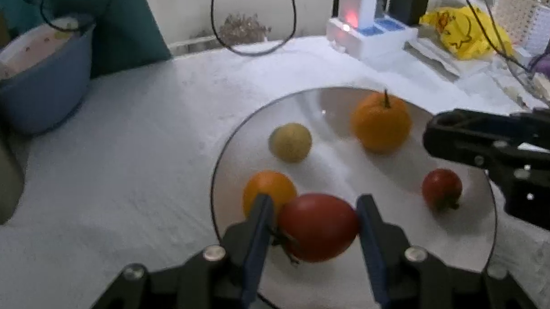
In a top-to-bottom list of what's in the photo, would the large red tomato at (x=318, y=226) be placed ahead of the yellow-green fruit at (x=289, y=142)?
No.
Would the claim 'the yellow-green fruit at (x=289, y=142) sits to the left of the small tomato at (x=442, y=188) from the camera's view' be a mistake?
No.
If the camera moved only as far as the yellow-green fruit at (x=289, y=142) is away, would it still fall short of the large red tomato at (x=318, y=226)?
No.
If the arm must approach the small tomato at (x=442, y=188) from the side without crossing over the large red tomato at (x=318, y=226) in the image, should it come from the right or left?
Right.
